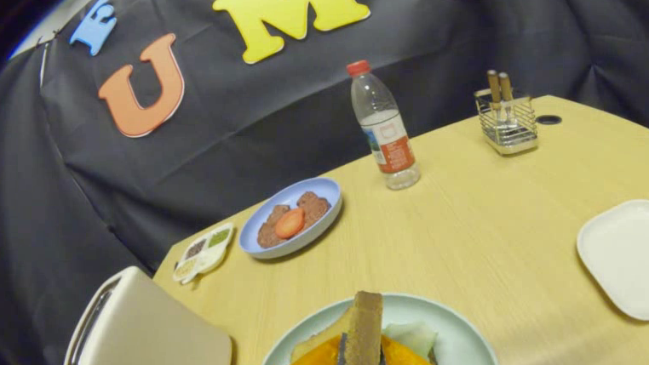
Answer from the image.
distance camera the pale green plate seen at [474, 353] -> approx. 0.137 m
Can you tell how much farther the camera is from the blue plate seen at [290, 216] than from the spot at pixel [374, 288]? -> approx. 0.196 m
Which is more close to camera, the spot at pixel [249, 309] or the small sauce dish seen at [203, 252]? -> the spot at pixel [249, 309]
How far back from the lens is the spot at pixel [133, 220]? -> approx. 0.784 m
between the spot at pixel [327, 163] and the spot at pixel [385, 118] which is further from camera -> the spot at pixel [327, 163]
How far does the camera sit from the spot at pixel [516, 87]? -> approx. 0.665 m
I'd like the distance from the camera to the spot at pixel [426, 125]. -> approx. 0.730 m
